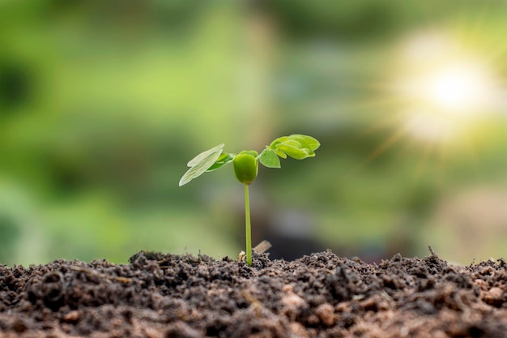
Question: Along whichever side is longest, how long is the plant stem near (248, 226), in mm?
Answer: Roughly 30mm.

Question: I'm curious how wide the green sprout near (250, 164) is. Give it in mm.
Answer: Roughly 53mm.

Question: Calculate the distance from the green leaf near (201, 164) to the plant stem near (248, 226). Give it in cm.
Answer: Roughly 3.0cm.

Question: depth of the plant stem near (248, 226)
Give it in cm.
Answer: Roughly 27.0cm.

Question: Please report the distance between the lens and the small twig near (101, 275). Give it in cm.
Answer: Roughly 23.0cm.

